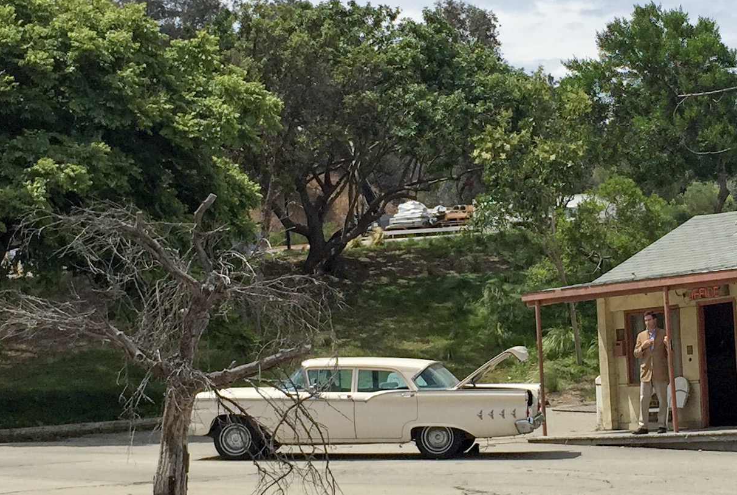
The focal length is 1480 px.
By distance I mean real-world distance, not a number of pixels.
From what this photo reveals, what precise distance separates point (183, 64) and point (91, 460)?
14140 mm

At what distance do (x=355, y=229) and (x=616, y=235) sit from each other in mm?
15555

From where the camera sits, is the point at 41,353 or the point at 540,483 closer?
the point at 540,483

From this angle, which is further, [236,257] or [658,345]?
[658,345]

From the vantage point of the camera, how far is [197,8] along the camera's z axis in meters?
71.7

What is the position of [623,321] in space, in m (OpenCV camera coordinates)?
(4.65, 1.35, 26.84)

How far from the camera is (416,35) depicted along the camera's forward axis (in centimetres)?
5138

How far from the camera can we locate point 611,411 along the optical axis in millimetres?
26733

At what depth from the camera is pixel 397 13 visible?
169ft

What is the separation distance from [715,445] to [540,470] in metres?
4.82

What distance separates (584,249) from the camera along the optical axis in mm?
38180

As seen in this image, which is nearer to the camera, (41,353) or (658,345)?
(658,345)

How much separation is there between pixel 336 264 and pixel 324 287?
3937 centimetres

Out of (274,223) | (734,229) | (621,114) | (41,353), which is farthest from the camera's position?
(274,223)

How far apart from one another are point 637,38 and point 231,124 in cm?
2309

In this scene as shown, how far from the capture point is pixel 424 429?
22958 millimetres

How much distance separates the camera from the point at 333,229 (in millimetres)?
65151

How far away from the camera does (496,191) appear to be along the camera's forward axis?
140 ft

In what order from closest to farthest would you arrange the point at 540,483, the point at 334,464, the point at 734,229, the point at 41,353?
the point at 540,483 < the point at 334,464 < the point at 734,229 < the point at 41,353

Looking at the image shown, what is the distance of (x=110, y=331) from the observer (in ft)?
42.2

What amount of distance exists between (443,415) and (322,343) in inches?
338

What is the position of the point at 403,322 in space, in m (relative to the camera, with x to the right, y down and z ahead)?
(1.13, 2.39, 47.20)

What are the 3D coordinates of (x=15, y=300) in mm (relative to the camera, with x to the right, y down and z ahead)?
(-4509, 676, 19062)
